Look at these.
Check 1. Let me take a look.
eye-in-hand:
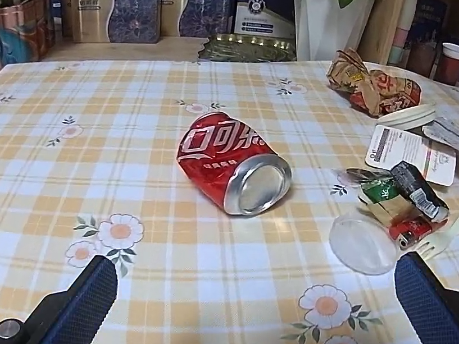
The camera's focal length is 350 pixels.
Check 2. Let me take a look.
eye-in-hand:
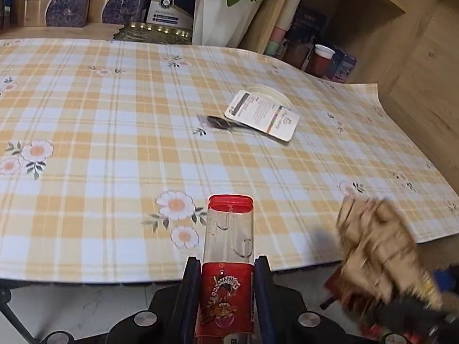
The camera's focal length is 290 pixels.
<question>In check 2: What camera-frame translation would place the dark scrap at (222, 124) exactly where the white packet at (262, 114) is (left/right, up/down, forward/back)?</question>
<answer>2.4 inches right, 0.8 inches up, 0.8 inches forward</answer>
